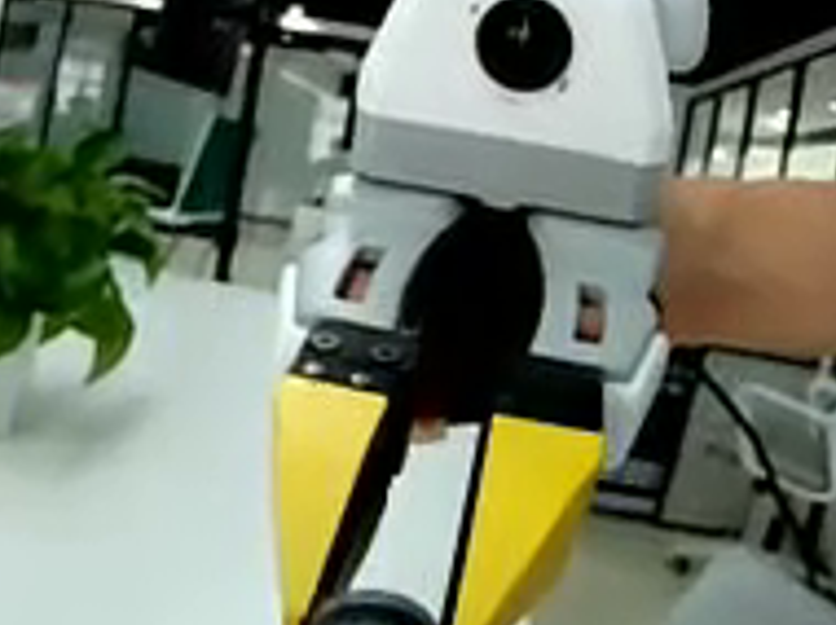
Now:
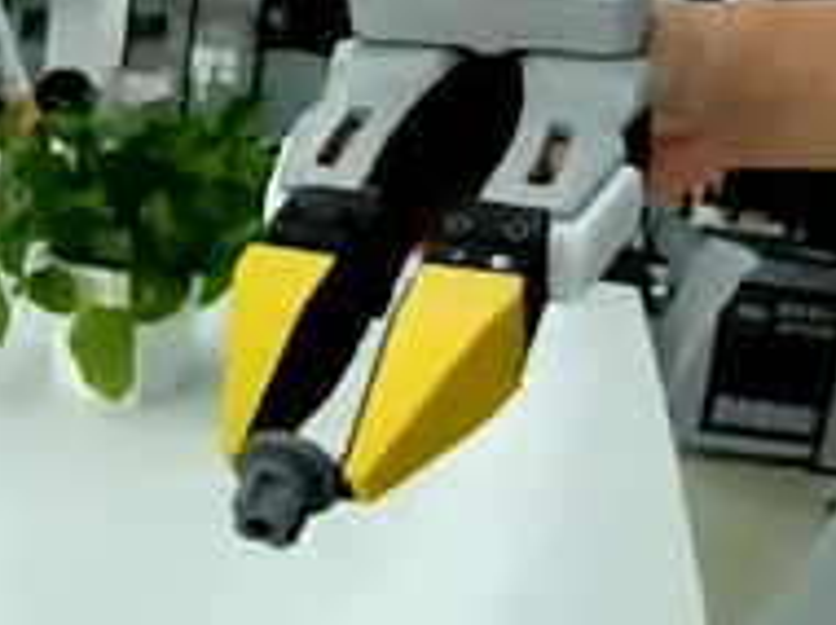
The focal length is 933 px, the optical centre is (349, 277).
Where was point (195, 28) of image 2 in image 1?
[65, 41]
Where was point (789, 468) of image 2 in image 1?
[633, 522]
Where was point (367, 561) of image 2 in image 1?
[202, 623]
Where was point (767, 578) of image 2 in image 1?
out of view
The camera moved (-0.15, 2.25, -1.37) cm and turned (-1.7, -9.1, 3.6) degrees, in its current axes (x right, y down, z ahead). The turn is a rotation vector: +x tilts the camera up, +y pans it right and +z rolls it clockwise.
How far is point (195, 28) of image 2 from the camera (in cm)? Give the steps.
Match in image 1: (65, 41)
Lens distortion: too large to triangulate
Estimated depth: about 553.9 cm
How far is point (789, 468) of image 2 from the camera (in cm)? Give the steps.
Match in image 1: (633, 522)
Lens distortion: too large to triangulate
Estimated depth: about 293.9 cm
